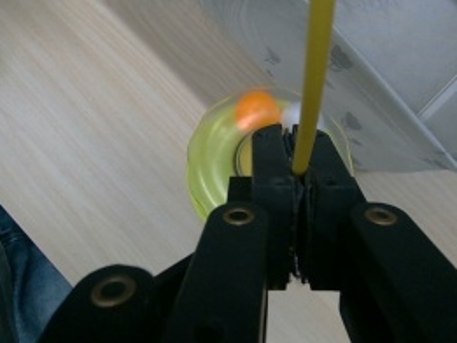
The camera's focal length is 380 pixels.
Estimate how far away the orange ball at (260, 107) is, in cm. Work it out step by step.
Physical span ≈ 1.8 cm
Edges: (236, 115), (276, 103)
Span in the image = √((276 − 236)² + (115 − 103)²) = 42 px
Distance = focal length × physical span / span in the image = 380 × 1.8 / 42 = 16.3 cm
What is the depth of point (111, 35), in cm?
43.9
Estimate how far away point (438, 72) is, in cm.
44.0
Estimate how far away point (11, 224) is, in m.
0.46
